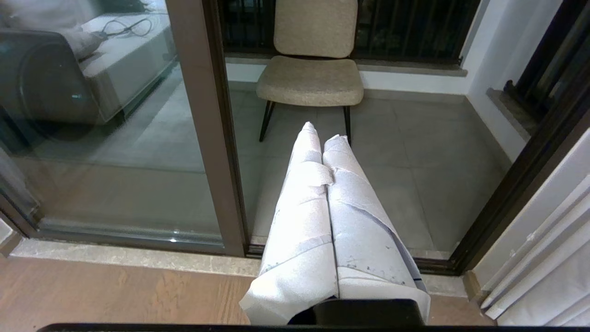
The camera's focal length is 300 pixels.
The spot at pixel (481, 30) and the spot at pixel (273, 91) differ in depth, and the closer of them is the spot at pixel (273, 91).
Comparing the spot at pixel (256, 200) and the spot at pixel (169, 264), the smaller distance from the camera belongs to the spot at pixel (169, 264).
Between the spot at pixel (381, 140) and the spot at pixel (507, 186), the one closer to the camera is the spot at pixel (507, 186).
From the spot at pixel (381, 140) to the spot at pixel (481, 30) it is 1.11 meters.
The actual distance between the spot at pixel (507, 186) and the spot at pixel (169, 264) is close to 1.38 meters.
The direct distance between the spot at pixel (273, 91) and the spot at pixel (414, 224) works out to 1.09 meters.
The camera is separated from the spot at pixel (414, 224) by 1.60 meters.
